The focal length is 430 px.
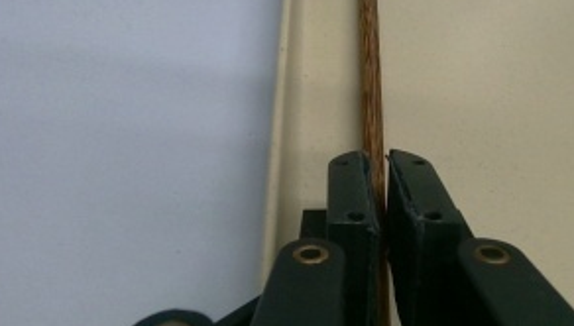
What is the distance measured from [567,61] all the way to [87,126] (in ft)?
0.609

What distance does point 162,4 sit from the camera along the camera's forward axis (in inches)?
6.01

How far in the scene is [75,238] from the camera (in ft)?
0.344

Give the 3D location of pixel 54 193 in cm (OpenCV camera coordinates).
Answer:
(-5.6, 0.7, 11.0)

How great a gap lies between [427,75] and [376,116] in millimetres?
33

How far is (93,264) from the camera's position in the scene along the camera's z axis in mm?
102

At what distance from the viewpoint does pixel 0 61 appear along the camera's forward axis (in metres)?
0.130

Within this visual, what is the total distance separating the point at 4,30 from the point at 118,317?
3.76 inches

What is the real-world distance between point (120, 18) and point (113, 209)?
0.070m

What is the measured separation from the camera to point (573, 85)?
165mm

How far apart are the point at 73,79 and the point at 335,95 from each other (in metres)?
0.078

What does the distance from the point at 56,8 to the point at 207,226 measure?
0.298 feet

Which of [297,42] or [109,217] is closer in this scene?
[109,217]

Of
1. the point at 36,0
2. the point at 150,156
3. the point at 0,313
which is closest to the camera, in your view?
the point at 0,313

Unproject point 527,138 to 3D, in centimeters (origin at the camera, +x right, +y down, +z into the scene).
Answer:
(8.7, -0.9, 14.5)

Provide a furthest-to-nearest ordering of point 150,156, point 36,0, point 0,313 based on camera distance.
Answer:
point 36,0, point 150,156, point 0,313

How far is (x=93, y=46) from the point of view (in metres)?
0.138

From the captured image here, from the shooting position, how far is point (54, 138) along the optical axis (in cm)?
11.9

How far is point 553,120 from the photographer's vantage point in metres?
0.152

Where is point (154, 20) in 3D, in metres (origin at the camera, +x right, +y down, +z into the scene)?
(-0.044, -0.048, 0.148)

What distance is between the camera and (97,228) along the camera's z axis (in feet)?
0.351

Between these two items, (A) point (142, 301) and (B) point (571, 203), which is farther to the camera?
(B) point (571, 203)

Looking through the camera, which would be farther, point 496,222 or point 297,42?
point 297,42
